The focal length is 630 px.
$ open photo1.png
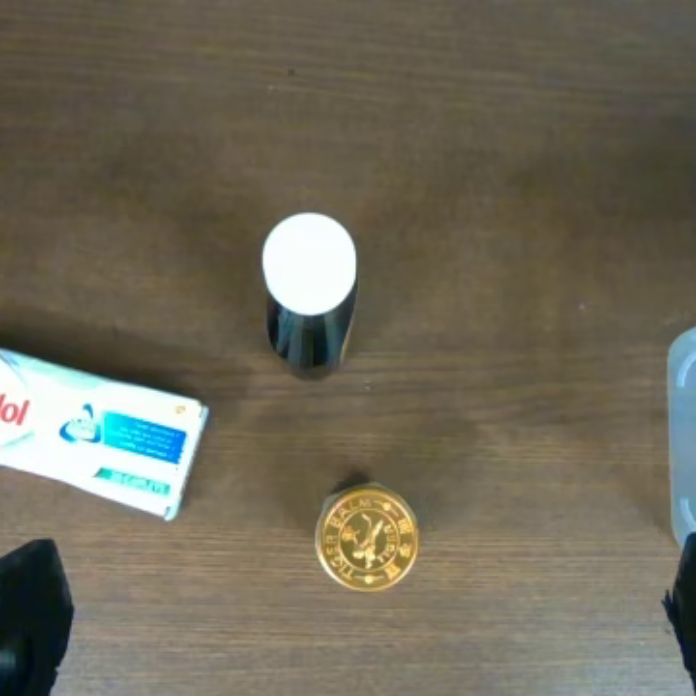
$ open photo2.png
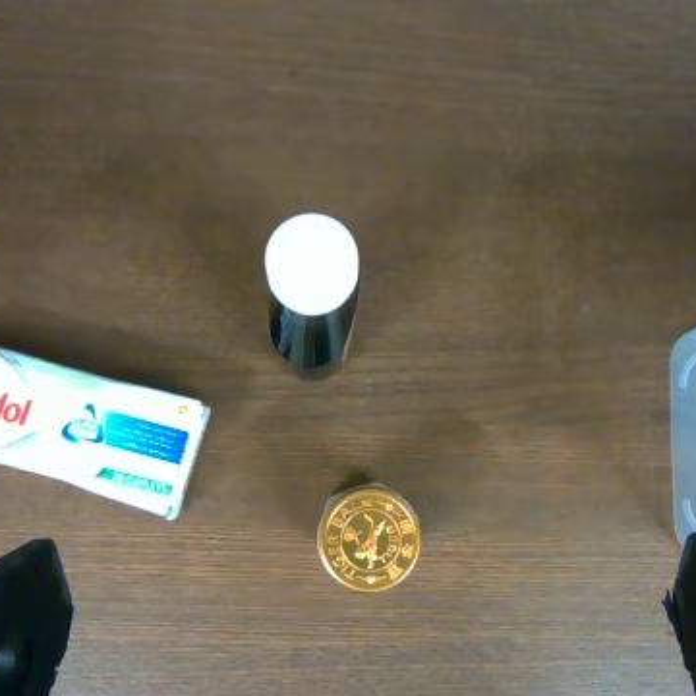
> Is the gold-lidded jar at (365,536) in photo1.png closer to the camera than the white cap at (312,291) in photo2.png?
No.
